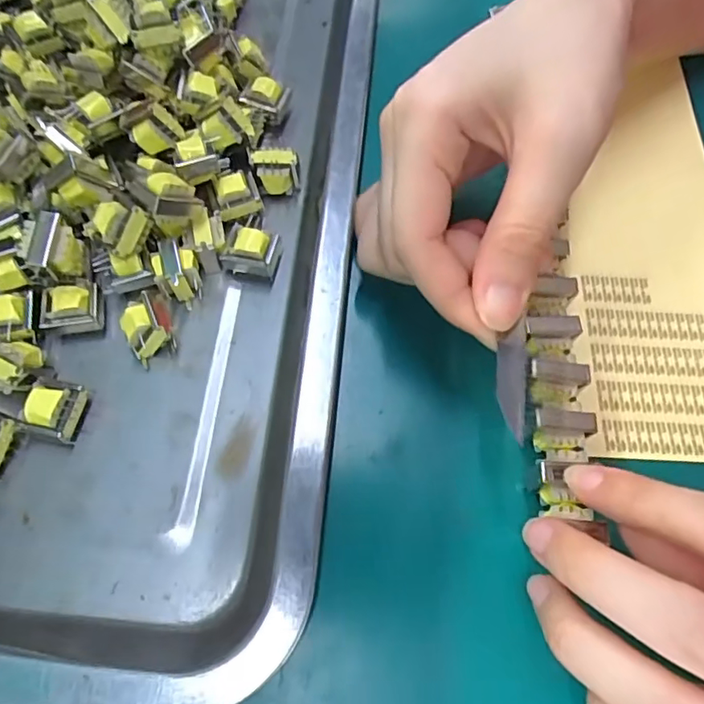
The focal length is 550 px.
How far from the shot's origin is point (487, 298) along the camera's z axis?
0.551 feet

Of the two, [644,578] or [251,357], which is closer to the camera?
[644,578]

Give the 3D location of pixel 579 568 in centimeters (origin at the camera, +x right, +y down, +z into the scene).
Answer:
(5.8, 5.5, 13.9)

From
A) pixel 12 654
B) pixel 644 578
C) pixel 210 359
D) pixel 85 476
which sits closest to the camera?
pixel 644 578

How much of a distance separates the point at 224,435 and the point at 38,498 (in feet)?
0.211

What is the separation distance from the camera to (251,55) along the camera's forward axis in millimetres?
248

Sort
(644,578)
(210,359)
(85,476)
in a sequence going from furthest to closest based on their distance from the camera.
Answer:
1. (210,359)
2. (85,476)
3. (644,578)

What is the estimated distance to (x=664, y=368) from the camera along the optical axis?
21.2 centimetres

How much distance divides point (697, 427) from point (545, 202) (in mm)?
109

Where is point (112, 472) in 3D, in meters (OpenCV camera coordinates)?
(-0.083, 0.042, 0.190)

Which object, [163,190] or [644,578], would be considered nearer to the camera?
[644,578]

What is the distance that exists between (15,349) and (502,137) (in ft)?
0.584

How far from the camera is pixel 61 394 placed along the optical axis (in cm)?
18.6

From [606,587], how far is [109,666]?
0.441ft

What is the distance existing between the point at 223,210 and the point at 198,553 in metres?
0.131

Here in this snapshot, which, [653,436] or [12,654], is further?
[653,436]

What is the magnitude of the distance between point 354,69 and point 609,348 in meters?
0.165

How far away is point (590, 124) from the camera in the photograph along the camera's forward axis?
0.157m

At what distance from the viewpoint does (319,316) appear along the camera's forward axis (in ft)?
0.642

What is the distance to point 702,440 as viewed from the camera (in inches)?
7.92

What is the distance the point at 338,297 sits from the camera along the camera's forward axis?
0.199 m

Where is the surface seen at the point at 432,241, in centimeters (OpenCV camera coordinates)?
(2.5, -3.4, 16.9)

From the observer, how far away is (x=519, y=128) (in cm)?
16.1
